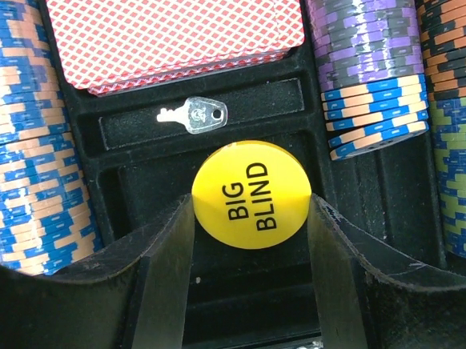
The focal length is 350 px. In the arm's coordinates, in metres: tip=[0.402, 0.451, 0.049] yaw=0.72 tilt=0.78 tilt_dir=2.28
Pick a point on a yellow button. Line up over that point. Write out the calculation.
Yellow button: pixel (251, 189)
Going straight down, the gripper lands at: (250, 223)
Offset right in the picture ≈ 0.001 m
Offset up in the picture ≈ 0.015 m
Picture right, in the arm's axes = (cos(yaw), sin(yaw)) = (cos(0.72), sin(0.72)) = (0.752, 0.659)
Picture up, in the arm's axes = (-sin(yaw), cos(yaw)) = (-0.659, 0.752)
Move = offset right · picture right + offset up · picture up = 0.001 · (0.752, 0.659) + 0.015 · (-0.659, 0.752) = (-0.009, 0.012) m
New position = tip + move = (0.402, 0.451) + (-0.009, 0.012) = (0.393, 0.463) m
Distance to move = √((-0.009)² + 0.012²) = 0.015 m
Lined up already (within 0.02 m)? 0.015 < 0.02, so yes
